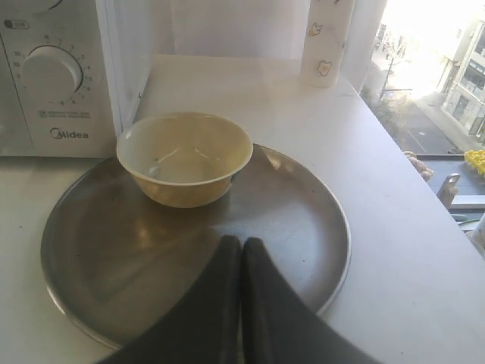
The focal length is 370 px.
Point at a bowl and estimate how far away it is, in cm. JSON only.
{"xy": [183, 158], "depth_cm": 42.1}
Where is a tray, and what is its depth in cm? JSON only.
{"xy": [114, 258], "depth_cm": 31.7}
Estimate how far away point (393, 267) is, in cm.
33.8
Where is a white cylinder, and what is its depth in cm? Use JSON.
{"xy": [327, 42], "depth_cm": 60.8}
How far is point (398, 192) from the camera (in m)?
0.427
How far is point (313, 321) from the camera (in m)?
0.074
